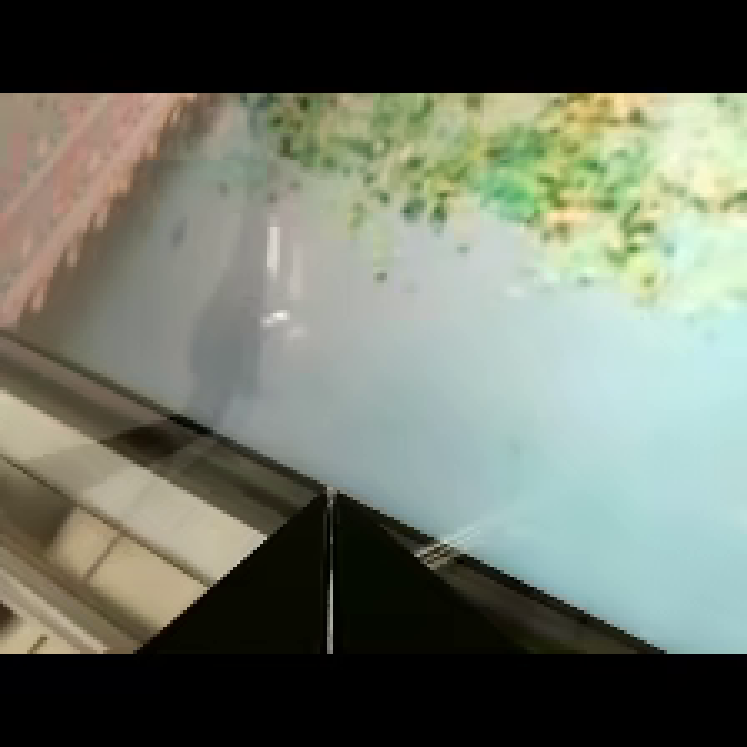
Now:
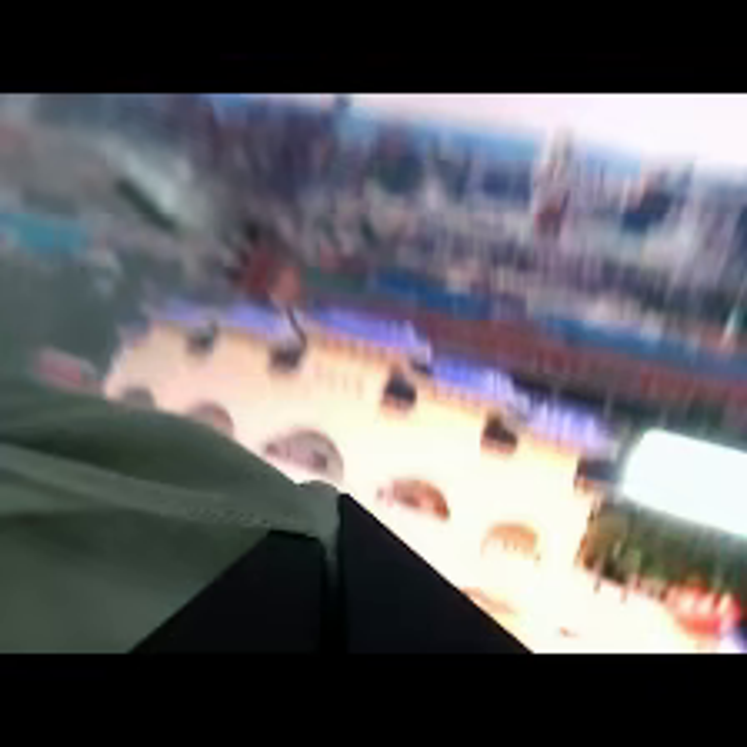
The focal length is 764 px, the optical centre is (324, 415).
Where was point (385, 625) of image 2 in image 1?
on the gripper
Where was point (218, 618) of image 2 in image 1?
on the gripper
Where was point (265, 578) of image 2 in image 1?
on the gripper
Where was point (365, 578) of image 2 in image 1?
on the gripper
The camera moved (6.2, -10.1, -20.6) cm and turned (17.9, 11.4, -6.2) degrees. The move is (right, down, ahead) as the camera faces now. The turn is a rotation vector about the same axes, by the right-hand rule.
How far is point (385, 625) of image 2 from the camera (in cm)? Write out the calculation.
In image 1: it moves with the camera, so can't triangulate
Estimated depth ≈ 13.1 cm
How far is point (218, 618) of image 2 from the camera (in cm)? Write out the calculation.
In image 1: it moves with the camera, so can't triangulate
Estimated depth ≈ 12.9 cm
